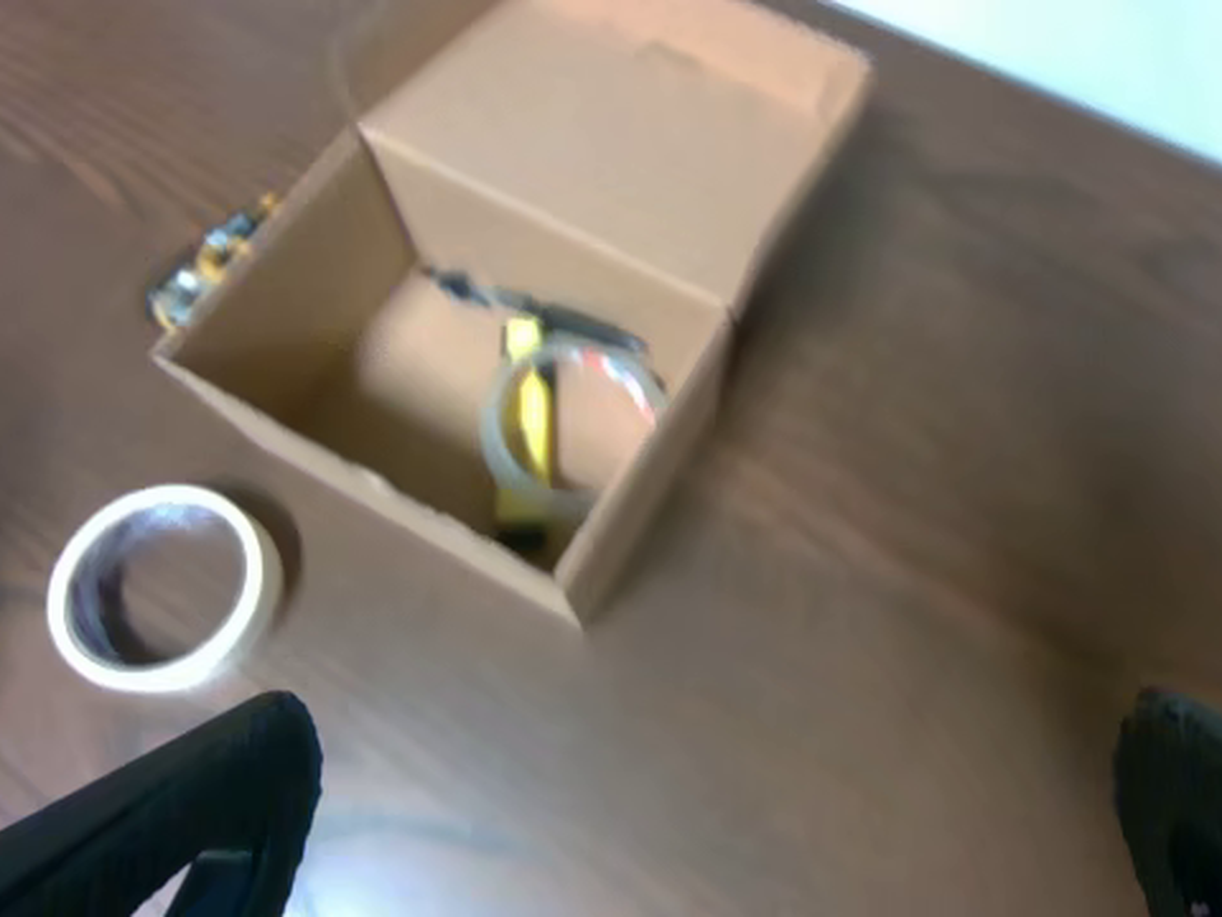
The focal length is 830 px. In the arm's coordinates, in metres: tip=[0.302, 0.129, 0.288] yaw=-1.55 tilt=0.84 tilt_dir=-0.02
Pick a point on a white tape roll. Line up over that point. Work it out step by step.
White tape roll: pixel (164, 508)
Going straight down, the gripper lands at: (680, 797)
Error right in the picture ≈ -0.246 m
Error up in the picture ≈ 0.123 m
Picture right, in the arm's axes = (cos(yaw), sin(yaw)) = (cos(-1.55), sin(-1.55)) = (0.021, -1.000)
Picture up, in the arm's axes = (-sin(yaw), cos(yaw)) = (1.000, 0.021)
Move = error right × picture right + error up × picture up = -0.246 × (0.021, -1.000) + 0.123 × (1.000, 0.021) = (0.118, 0.249) m
Goal = tip + move = (0.302, 0.129) + (0.118, 0.249) = (0.420, 0.378) m
Length of the move = √(0.118² + 0.249²) = 0.276 m
Lined up already (within 0.02 m)? 0.276 ≥ 0.02, so no
